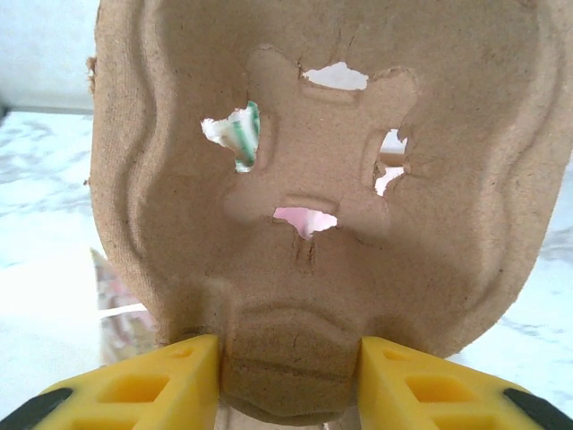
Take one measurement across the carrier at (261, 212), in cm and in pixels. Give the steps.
True size: about 10.3 cm
Endpoints: (94, 212), (551, 212)
Size in the image = 551 - 94 = 457 px
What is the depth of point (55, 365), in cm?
47.3
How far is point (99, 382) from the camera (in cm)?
6.6
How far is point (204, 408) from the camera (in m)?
0.078
